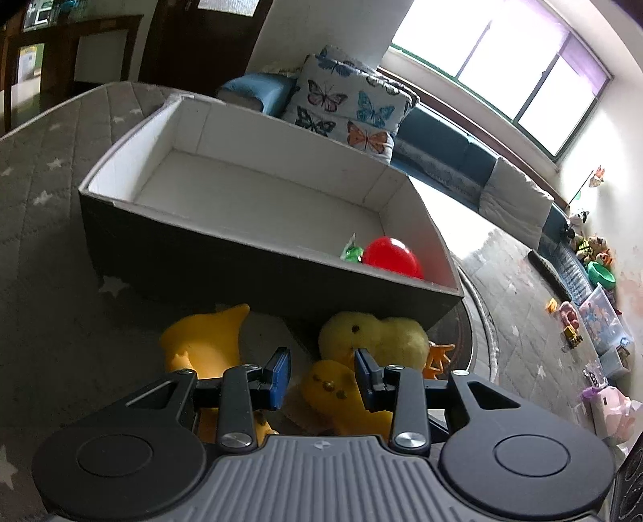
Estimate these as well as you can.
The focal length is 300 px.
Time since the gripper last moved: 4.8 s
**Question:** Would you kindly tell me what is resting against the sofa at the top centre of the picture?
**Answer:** It is a light cushion printed with butterflies.

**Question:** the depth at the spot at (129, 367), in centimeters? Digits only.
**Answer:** 14.6

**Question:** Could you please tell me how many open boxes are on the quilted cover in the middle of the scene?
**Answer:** One box.

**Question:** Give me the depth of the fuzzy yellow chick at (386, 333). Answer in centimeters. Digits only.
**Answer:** 18.5

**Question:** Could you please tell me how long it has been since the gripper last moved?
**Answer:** 4.8 seconds.

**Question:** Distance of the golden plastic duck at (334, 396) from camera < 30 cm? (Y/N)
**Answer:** Y.

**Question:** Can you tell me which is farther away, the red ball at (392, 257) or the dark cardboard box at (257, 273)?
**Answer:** red ball

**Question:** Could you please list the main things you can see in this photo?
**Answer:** There is an open box with a shiny red object inside, some yellow toys, a black gripper, a sofa with cushions, a window and assorted small toys.

